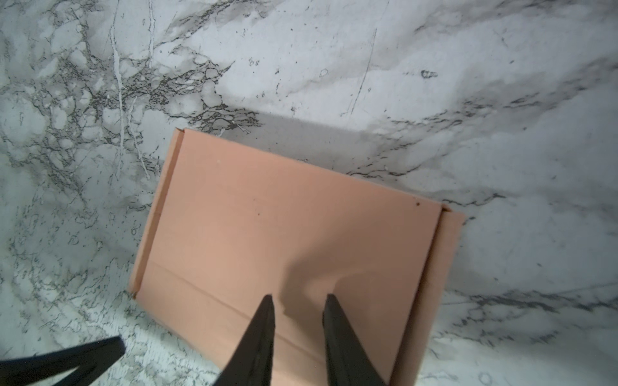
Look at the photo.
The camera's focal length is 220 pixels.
> Along the approach direction, how far must the gripper still advance to reach the paper box at pixel column 284, row 234? Roughly is fine.
roughly 2 centimetres
> in gripper-cam coordinates, is the paper box at pixel column 284, row 234 an up move or a down move?
up
